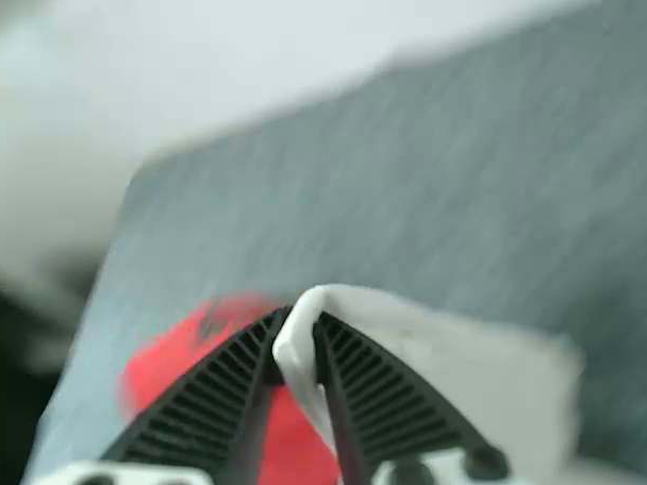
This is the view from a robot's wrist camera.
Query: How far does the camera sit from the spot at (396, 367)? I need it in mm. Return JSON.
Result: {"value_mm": 103}
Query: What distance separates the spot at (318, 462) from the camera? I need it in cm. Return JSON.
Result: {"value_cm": 27.3}
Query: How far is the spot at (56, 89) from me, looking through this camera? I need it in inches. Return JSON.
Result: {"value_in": 21.1}
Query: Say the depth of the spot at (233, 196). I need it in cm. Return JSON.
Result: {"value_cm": 53.1}
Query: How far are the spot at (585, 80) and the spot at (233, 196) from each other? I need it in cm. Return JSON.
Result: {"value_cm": 35.4}
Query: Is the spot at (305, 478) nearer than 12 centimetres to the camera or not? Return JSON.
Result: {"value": false}
